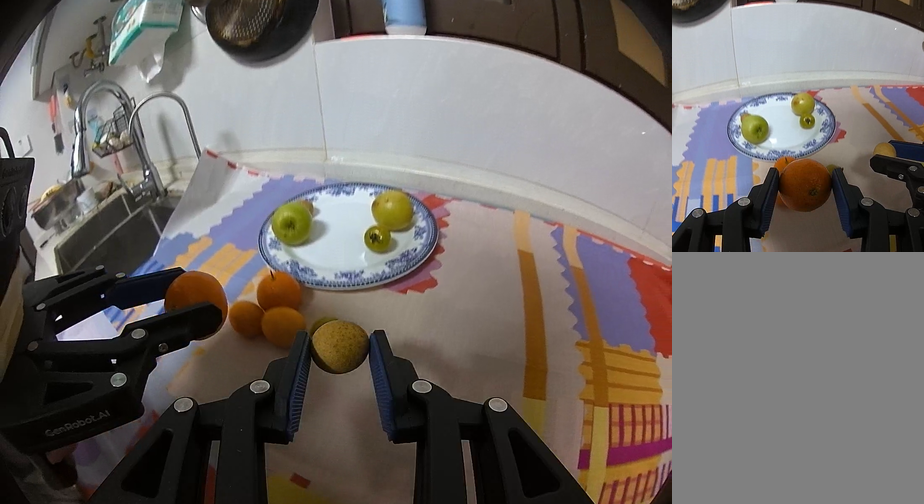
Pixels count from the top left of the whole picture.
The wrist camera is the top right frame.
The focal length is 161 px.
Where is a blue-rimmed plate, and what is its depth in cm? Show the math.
Position in the image: (825, 133)
Edge pixels: (726, 133), (835, 120)
Span in the image = √((835 − 726)² + (133 − 120)²) = 110 px
Real span ≈ 21.6 cm
Depth = focal length × real span ÷ span in the image = 161 × 21.6 ÷ 110 = 31.6 cm
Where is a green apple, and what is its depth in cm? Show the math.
Position in the image: (754, 128)
Edge pixels: (754, 114), (755, 145)
Span in the image = √((755 − 754)² + (145 − 114)²) = 31 px
Real span ≈ 5.2 cm
Depth = focal length × real span ÷ span in the image = 161 × 5.2 ÷ 31 = 27.0 cm
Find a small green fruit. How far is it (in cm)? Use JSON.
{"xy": [807, 120], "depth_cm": 30.2}
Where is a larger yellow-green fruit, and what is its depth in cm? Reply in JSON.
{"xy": [803, 103], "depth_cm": 32.2}
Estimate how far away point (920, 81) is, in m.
0.516
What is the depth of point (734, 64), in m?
0.344
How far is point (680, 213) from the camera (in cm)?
16.0
